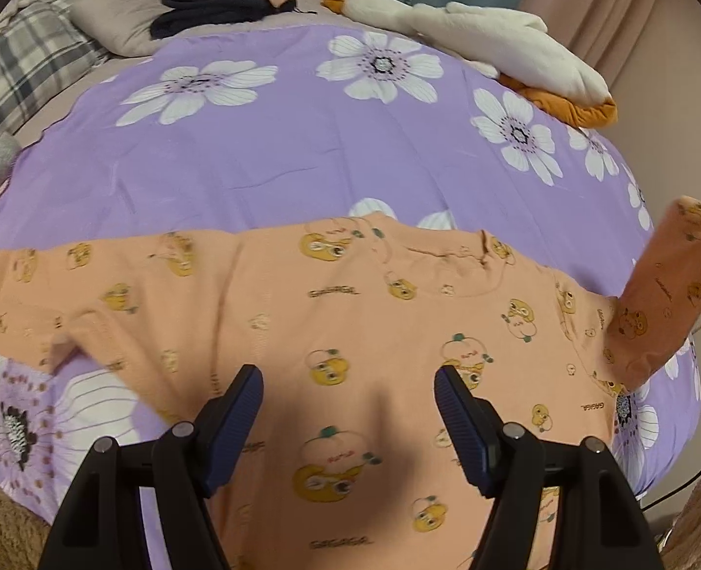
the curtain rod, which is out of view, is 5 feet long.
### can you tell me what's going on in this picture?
a peach long-sleeved top with little yellow cartoon characters is spread out on a purple flowered cover, with two dark gripper arms reaching in from the bottom and some cushions and a plush toy at the back.

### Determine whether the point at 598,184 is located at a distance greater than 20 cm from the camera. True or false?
true

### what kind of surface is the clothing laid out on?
a soft purple cover with white flowers

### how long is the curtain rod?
5 feet

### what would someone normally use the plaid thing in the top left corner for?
it looks like a pillow or cushion, so it's for resting your head on or leaning against.

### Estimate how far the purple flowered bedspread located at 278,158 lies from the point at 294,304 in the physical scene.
16.7 cm

